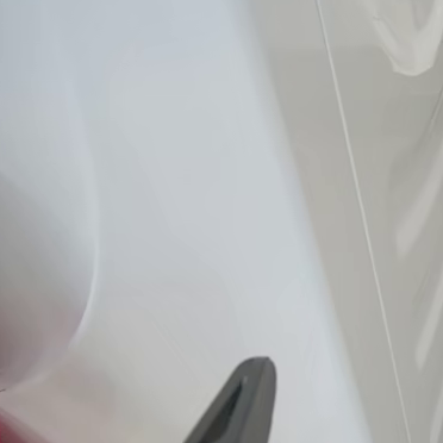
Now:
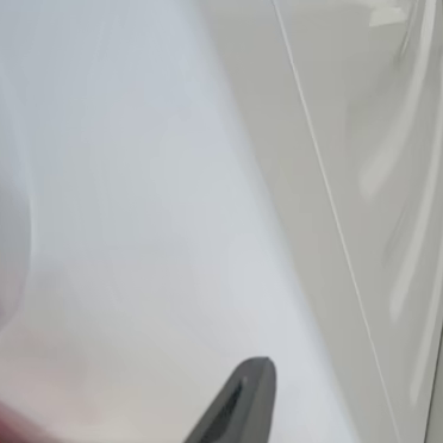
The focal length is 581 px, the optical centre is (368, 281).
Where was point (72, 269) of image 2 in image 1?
[122, 311]
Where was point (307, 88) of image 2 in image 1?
[354, 153]
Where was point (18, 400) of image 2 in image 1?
[52, 430]
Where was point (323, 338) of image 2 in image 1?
[356, 387]
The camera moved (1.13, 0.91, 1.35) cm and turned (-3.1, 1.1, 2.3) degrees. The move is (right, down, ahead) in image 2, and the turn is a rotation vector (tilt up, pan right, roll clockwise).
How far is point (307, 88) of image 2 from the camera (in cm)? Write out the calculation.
Same point in image 1: (354, 153)
Lens distortion: small
Without the rotation = (354, 153) rotated by (3.1, -1.1, -2.3) degrees = (337, 120)
Shift in y = 120 − 88 = 32 px
Pixels from centre = 120 − 281 = -161 px
Depth = (focal length × move down − pixels from centre × move ahead) ÷ shift = (581 × 0.91 − (-161) × 1.35) ÷ 32 = (528.71 − (-217.35)) ÷ 32 = 746.06 ÷ 32 = 23.3 cm
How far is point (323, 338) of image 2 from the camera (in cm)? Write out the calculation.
Same point in image 1: (356, 387)
Lens distortion: small
Without the rotation = (356, 387) rotated by (3.1, -1.1, -2.3) degrees = (349, 355)
Shift in x = 349 − 323 = 26 px
Pixels from centre = 349 − 368 = -19 px
Depth = (focal length × move right − pixels from centre × move ahead) ÷ shift = (581 × 1.13 − (-19) × 1.35) ÷ 26 = (656.53 − (-25.65)) ÷ 26 = 682.18 ÷ 26 = 26.2 cm
